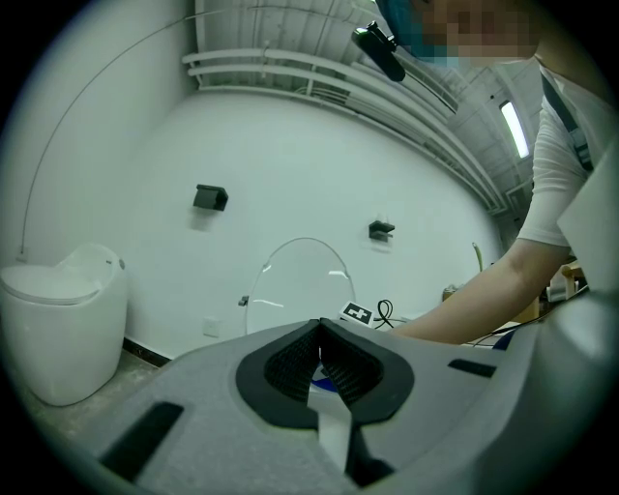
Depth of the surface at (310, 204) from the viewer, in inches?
37 inches
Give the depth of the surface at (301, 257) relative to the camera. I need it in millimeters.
523 millimeters
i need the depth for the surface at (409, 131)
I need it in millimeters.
1386 millimeters
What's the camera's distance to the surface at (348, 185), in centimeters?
106 centimeters
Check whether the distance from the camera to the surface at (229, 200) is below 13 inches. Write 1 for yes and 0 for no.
0
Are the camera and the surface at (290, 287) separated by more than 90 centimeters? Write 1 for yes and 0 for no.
0
